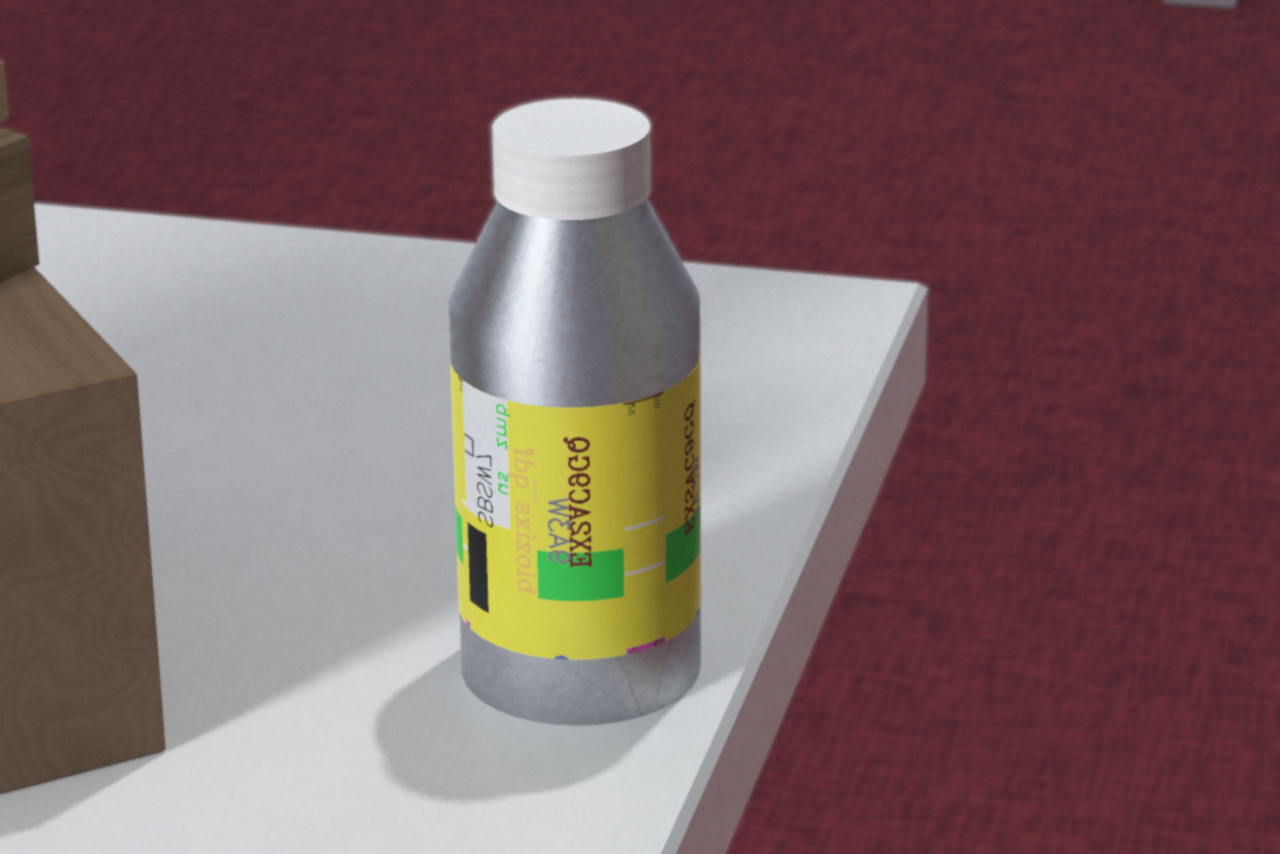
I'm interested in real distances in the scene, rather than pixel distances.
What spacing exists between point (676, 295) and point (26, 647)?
5.52 inches

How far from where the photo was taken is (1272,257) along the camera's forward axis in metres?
2.875

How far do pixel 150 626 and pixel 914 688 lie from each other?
159.6 cm

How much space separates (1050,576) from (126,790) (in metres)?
1.740

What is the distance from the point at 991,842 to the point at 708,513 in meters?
1.336

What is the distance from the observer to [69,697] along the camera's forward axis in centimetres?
69.3

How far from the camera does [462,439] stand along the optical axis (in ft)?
2.311

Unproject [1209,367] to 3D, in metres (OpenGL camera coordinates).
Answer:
(0.423, 0.044, -2.689)

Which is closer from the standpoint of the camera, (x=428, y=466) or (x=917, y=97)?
(x=428, y=466)

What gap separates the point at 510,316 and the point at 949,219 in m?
2.289

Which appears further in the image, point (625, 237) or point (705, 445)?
point (705, 445)

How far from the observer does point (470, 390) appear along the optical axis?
69.6 cm

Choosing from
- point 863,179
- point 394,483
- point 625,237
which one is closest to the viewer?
point 625,237

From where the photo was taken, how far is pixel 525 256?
684 millimetres

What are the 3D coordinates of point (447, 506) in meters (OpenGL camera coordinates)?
(-0.043, -0.018, -0.803)

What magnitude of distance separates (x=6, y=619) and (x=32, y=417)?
0.135 ft

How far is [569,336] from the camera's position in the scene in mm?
681

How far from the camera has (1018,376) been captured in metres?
2.678

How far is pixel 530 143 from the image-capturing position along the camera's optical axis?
680 millimetres

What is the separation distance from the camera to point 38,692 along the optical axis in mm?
690

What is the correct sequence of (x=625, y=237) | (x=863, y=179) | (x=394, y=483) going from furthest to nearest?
(x=863, y=179) → (x=394, y=483) → (x=625, y=237)

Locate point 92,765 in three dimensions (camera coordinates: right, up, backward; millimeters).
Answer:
(-106, -66, -702)

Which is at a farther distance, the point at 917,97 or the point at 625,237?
the point at 917,97
